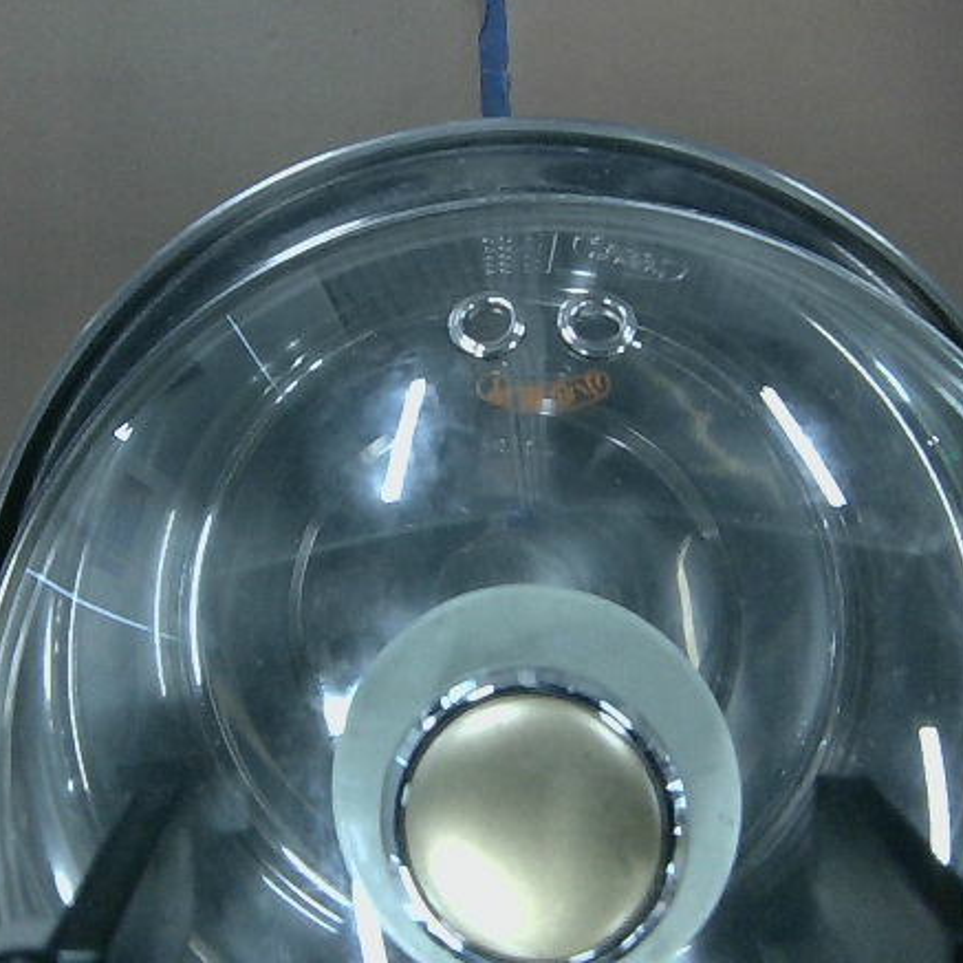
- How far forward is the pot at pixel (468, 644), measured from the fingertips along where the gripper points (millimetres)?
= 18
